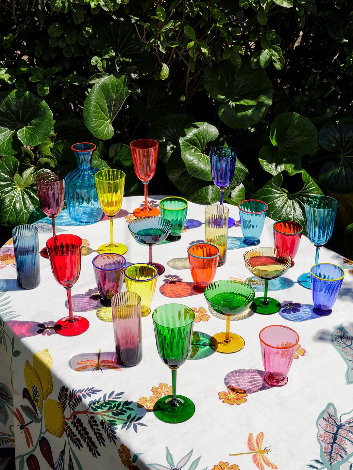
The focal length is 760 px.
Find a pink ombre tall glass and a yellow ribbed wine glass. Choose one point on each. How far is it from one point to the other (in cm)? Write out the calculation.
Pink ombre tall glass: at (127, 327), depth ≈ 146.1 cm
Yellow ribbed wine glass: at (110, 203), depth ≈ 186.4 cm
Difference in the image plane ≈ 26.5 cm
Depth difference = 186.4 − 146.1 = 40.3 cm
Straight-line distance = √(difference in the image plane² + depth difference²) = √(26.5² + 40.3²) = 48.2 cm
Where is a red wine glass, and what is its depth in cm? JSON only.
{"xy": [67, 277], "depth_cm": 154.4}
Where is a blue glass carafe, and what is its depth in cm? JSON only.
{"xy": [83, 187], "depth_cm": 200.9}
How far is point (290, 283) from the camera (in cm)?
175.5
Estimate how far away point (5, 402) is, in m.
1.674
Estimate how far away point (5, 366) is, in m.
1.632
